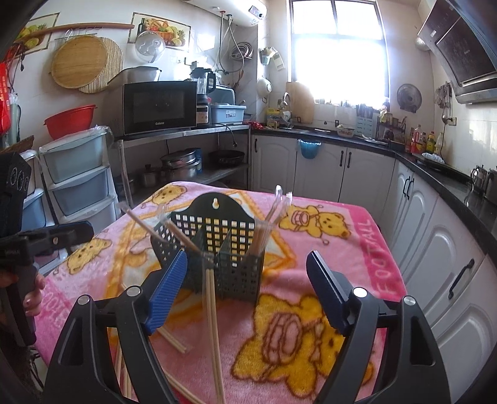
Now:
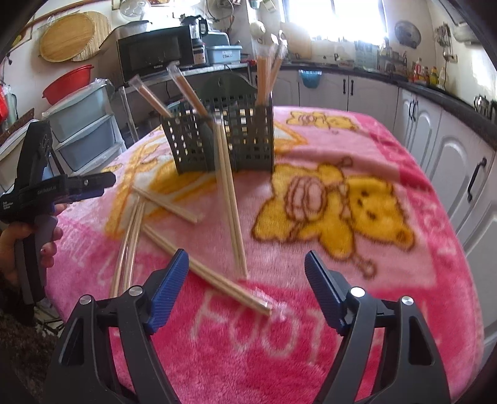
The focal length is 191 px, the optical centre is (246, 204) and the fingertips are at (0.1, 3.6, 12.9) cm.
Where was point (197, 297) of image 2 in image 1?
out of view
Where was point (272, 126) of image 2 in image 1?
[261, 262]
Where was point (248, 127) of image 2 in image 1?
[238, 261]
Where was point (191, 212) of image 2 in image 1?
[180, 342]
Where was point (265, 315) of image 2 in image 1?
out of view
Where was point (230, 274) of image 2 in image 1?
[212, 401]
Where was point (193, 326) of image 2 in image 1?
out of view
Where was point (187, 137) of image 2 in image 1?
[175, 254]
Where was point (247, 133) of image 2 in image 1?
[236, 265]
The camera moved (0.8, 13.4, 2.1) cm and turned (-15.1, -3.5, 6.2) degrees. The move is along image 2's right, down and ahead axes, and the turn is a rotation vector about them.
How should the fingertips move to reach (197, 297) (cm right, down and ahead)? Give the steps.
In image 1: out of view, so can't triangulate
Estimated depth ≈ 15.7 cm
Right of the camera ≈ -4.6 cm
Down from the camera ≈ 8.6 cm
Offset = (right, down, depth) - fingertips = (-4.6, 8.6, 15.7) - (0.1, 3.6, 12.9) = (-4.7, 5.0, 2.8) cm
Between the fingers? no
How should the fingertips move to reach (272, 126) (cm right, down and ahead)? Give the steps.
In image 1: (261, 262)
Lens distortion: too large to triangulate
Estimated depth ≈ 25.1 cm
Right of the camera ≈ 3.7 cm
Down from the camera ≈ -11.0 cm
Offset = (right, down, depth) - fingertips = (3.7, -11.0, 25.1) - (0.1, 3.6, 12.9) = (3.6, -14.6, 12.2) cm
Between the fingers? no
